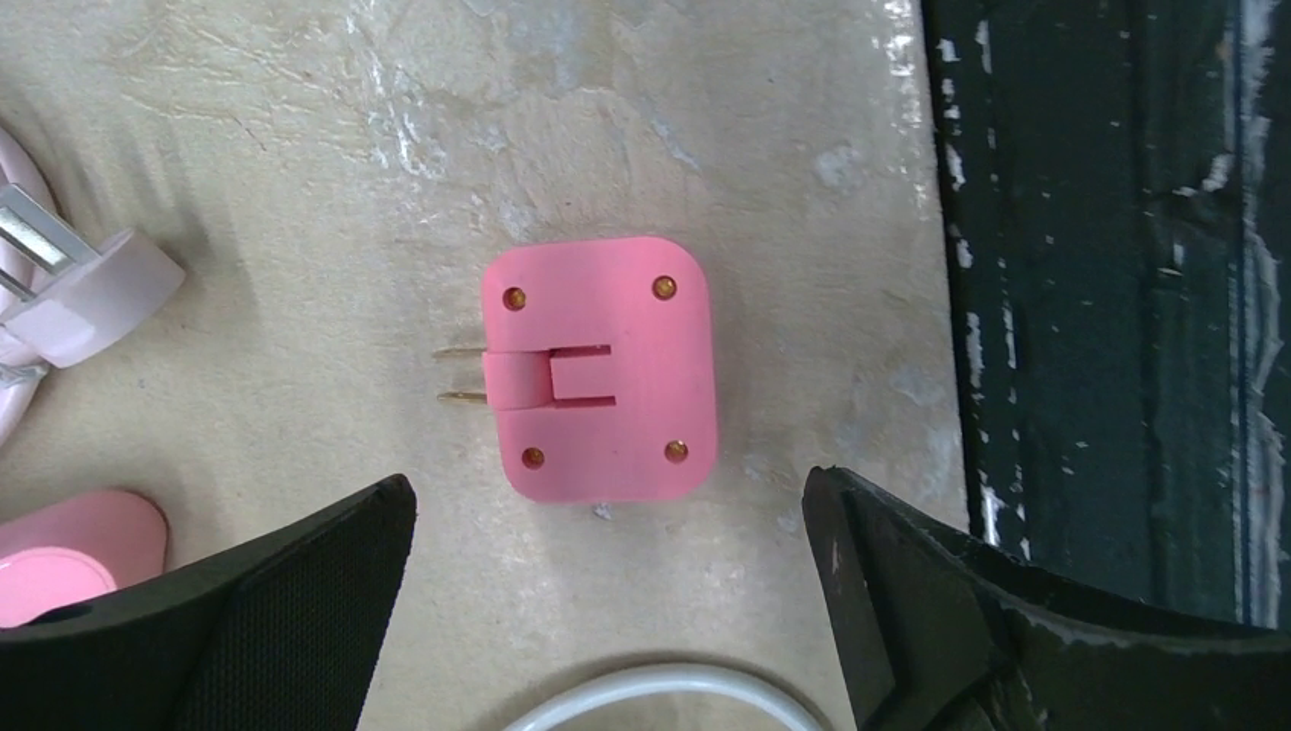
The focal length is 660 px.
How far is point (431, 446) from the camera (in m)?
0.183
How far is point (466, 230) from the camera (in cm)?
17.0
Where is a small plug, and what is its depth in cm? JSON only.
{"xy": [110, 285], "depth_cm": 15.1}
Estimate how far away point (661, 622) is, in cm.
18.7
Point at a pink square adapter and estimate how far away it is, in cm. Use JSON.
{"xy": [599, 320], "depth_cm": 15.4}
